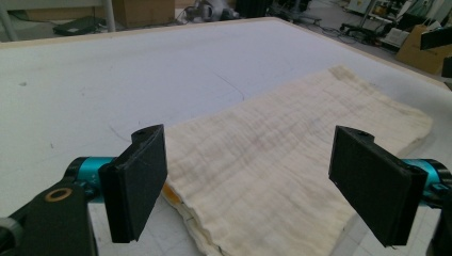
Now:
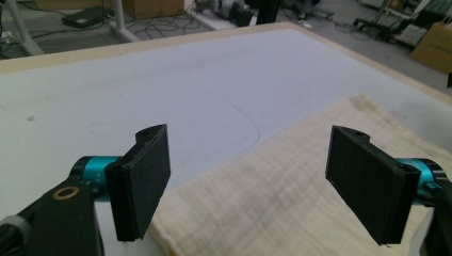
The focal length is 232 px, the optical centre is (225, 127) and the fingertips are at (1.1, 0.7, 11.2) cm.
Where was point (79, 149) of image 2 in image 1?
[71, 108]
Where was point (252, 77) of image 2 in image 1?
[238, 56]
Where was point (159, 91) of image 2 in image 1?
[148, 65]
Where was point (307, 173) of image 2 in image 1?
[287, 122]
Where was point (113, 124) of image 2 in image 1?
[104, 89]
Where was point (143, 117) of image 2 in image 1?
[133, 84]
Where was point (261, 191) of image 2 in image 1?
[243, 133]
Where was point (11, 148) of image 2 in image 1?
[4, 106]
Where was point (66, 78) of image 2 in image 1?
[58, 54]
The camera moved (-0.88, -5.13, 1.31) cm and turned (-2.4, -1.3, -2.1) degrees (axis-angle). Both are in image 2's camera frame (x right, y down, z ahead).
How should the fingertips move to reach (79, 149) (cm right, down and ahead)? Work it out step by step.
Match in image 1: (71, 108)
Lens distortion: small
With the camera's turn undone = (71, 108) rotated by (2.4, 1.3, 2.1) degrees = (79, 93)
Parallax in y = 93 - 149 = -56 px
Pixels from centre = 93 - 127 = -34 px
Depth = (focal length · move down - pixels from centre · move ahead) / parallax = (232 · (-5.13) - (-34) · 1.31) / (-56) = (-1190.16 - (-44.54)) / (-56) = -1145.62 / (-56) = 20.5 cm
Right of the camera = (x - centre x) · depth / focal length = (79 - 225) · 20.5 / 232 = -12.9 cm
Down from the camera = (y - centre y) · depth / focal length = (149 - 127) · 20.5 / 232 = 1.9 cm
From the fingertips = (right, down, depth) - fingertips = (-12.9, 1.9, 20.5) - (1.1, 0.7, 11.2) = (-14.0, 1.2, 9.3) cm
Between the fingers? no
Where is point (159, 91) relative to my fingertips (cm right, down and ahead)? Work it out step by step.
Match in image 1: (148, 65)
Lens distortion: small
With the camera's turn undone = (148, 65) rotated by (2.4, 1.3, 2.1) degrees = (155, 52)
Parallax in y = 52 - 91 = -39 px
Pixels from centre = 52 - 127 = -75 px
Depth = (focal length · move down - pixels from centre · move ahead) / parallax = (232 · (-5.13) - (-75) · 1.31) / (-39) = (-1190.16 - (-98.25)) / (-39) = -1091.91 / (-39) = 28.0 cm
Right of the camera = (x - centre x) · depth / focal length = (159 - 225) · 28.0 / 232 = -8.0 cm
Down from the camera = (y - centre y) · depth / focal length = (91 - 127) · 28.0 / 232 = -4.3 cm
From the fingertips = (right, down, depth) - fingertips = (-8.0, -4.3, 28.0) - (1.1, 0.7, 11.2) = (-9.1, -5.0, 16.8) cm
Between the fingers? no
